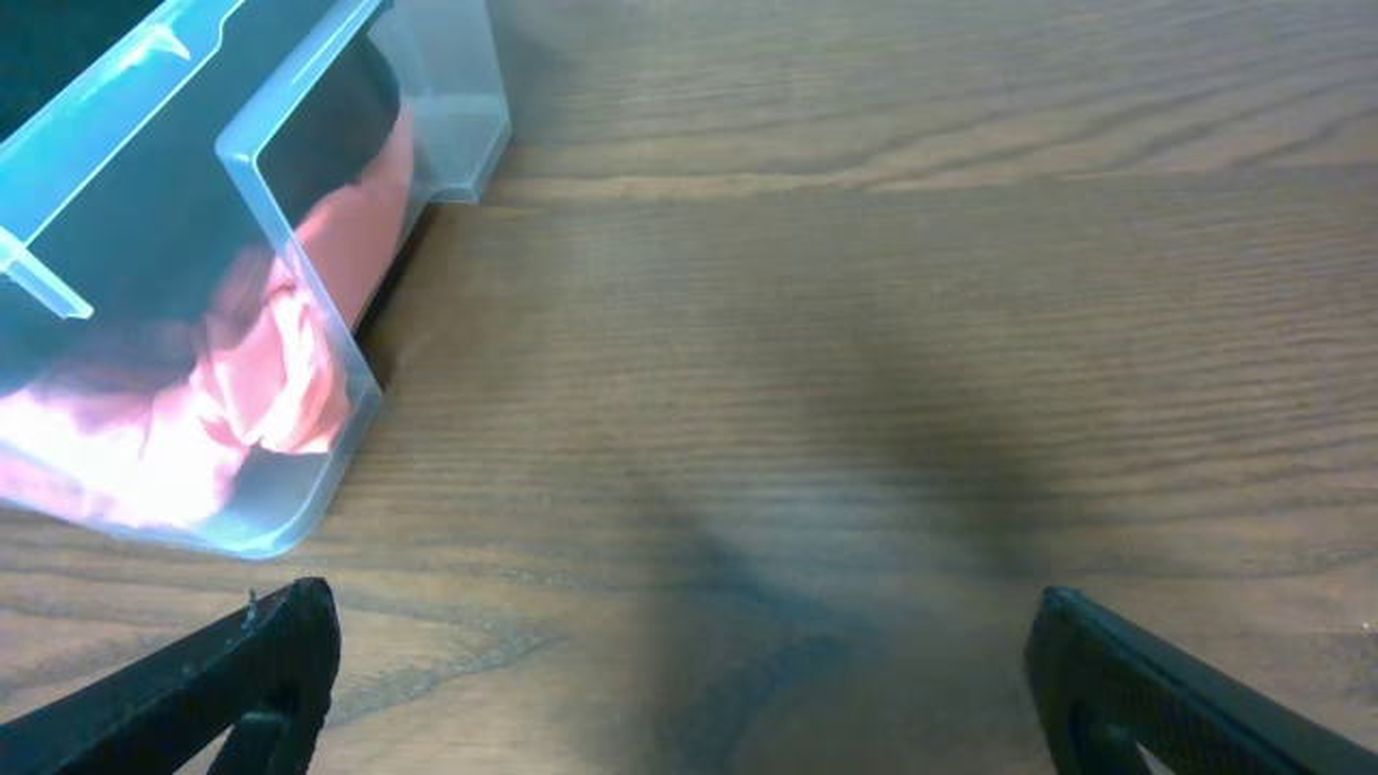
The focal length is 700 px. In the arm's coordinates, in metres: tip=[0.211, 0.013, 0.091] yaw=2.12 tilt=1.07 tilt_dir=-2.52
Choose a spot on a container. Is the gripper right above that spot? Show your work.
Container: at (227, 168)
Going straight down, the gripper lands at: (737, 759)
Error right in the picture ≈ -0.122 m
Error up in the picture ≈ 0.125 m
Picture right, in the arm's axes = (cos(yaw), sin(yaw)) = (cos(2.12), sin(2.12)) = (-0.522, 0.853)
Picture up, in the arm's axes = (-sin(yaw), cos(yaw)) = (-0.853, -0.522)
Move = error right * picture right + error up * picture up = -0.122 * (-0.522, 0.853) + 0.125 * (-0.853, -0.522) = (-0.043, -0.169) m
New position = tip + move = (0.211, 0.013) + (-0.043, -0.169) = (0.168, -0.156) m
Distance to move = sqrt((-0.043)^2 + (-0.169)^2) = 0.174 m
Lined up (within 0.02 m)? 0.174 >= 0.02, so no
